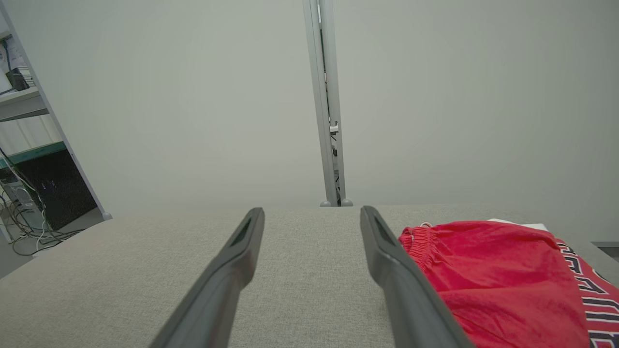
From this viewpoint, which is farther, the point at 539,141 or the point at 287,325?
the point at 539,141

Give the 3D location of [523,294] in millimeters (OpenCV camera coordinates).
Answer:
(184, 87, 196)

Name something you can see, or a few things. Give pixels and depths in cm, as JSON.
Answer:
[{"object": "gathered elastic waistband", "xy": [418, 241], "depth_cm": 24.9}]

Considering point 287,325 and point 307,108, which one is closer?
point 287,325

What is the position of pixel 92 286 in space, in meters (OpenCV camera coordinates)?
(-0.336, 0.144, 0.357)

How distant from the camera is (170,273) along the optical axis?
1.183 ft

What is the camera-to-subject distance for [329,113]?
0.707 m

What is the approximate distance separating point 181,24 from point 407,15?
60.7cm

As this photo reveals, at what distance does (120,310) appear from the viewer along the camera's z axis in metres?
0.307

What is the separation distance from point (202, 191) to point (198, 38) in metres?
0.492

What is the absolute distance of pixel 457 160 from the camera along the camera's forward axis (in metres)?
0.693

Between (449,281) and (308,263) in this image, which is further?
(308,263)

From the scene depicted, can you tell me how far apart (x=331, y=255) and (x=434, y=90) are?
0.554 m

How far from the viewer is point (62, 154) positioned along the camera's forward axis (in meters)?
1.348

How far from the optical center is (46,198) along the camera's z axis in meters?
1.242

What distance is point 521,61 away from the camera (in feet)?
1.855

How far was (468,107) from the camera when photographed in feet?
2.068

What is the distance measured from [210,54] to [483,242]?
0.777 metres
